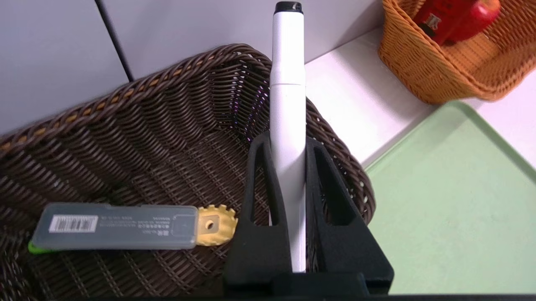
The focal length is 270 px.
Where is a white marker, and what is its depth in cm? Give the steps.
Position in the image: (287, 96)
Endpoints: (270, 137), (305, 137)
Span in pixels = 305 - 270 = 35 px
Physical span ≈ 2.0 cm
Distance = focal length * physical span / span in pixels = 270 * 2.0 / 35 = 15.4 cm
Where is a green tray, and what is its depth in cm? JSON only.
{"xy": [452, 201], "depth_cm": 34.8}
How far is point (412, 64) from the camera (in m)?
0.375
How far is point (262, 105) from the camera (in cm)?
27.3
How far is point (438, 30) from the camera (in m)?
0.379
